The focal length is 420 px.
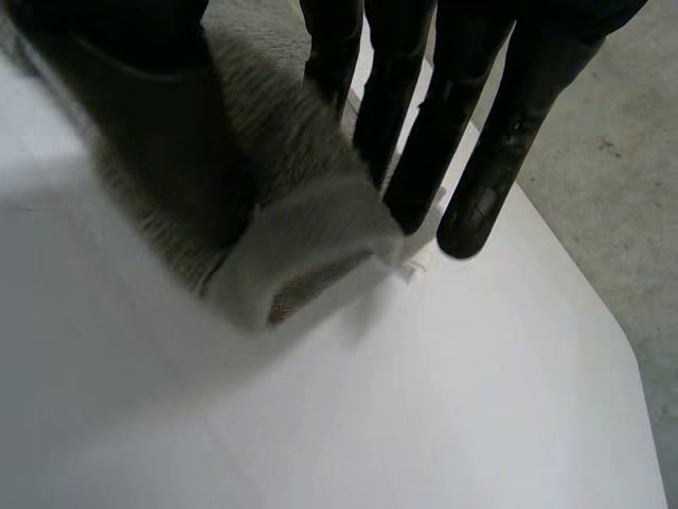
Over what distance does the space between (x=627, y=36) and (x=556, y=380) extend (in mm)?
411

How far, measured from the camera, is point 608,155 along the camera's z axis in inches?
19.71

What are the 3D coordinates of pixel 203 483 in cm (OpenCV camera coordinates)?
(-3.1, 5.6, 9.9)

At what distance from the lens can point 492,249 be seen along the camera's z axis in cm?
32.4

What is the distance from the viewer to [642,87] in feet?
1.530

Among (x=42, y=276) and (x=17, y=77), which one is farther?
(x=17, y=77)

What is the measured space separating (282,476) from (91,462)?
4.9 centimetres

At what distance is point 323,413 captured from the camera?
134mm

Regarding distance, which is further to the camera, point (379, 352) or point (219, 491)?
point (379, 352)

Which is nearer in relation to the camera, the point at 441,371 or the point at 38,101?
the point at 38,101

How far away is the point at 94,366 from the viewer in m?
0.096

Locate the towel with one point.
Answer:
(308,244)

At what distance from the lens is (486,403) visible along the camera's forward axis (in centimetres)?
20.4

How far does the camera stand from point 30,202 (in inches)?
4.11

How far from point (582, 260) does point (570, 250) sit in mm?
19

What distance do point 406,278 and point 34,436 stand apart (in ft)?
0.527

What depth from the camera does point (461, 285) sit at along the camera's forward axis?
0.249 m

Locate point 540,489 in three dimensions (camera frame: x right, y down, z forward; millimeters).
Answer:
(99, 115, 199)
